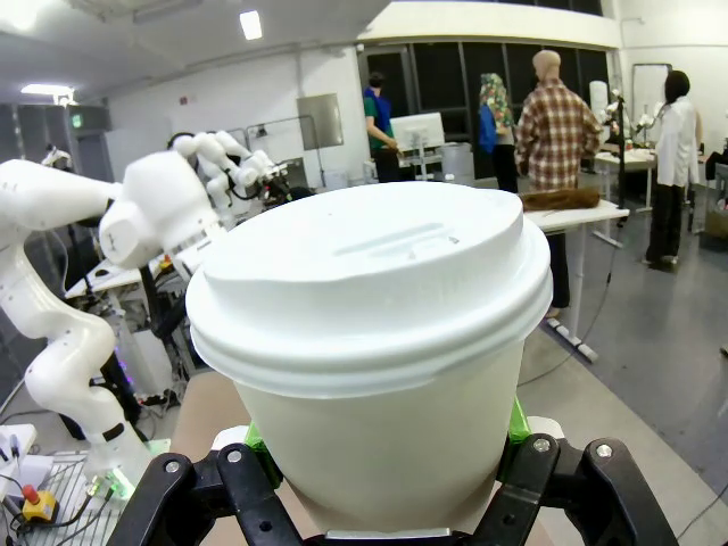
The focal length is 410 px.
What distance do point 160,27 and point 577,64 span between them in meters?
6.195

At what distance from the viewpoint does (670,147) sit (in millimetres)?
2563

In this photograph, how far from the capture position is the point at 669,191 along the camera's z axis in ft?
8.899

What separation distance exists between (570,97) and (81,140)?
5.634 meters

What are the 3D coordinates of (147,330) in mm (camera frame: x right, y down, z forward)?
(-1270, 286, 2185)

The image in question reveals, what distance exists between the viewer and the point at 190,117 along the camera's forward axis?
5.484 metres

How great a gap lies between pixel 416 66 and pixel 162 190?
6.351 metres

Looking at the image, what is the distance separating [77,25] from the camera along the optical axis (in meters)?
2.080

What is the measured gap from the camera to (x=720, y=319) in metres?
2.141

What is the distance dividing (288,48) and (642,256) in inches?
212.06

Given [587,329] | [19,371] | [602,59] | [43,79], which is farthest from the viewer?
[602,59]

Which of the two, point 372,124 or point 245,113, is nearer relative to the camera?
point 372,124

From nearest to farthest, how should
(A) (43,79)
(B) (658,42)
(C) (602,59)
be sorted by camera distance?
(A) (43,79) < (B) (658,42) < (C) (602,59)

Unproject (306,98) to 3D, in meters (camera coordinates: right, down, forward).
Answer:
(-0.855, -2.699, 5.666)

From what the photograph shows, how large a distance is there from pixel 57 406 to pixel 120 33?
348.1 centimetres

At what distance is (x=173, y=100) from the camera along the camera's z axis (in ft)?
17.539

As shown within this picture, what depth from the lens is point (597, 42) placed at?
5450 millimetres

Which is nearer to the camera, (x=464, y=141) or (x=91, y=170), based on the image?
(x=91, y=170)

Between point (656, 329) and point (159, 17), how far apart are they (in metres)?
4.153

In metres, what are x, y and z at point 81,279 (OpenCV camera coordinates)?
(-1.788, -0.014, 2.189)

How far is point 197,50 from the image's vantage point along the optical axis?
4353 millimetres

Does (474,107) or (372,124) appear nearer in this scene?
(372,124)

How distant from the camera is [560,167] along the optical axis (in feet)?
7.073
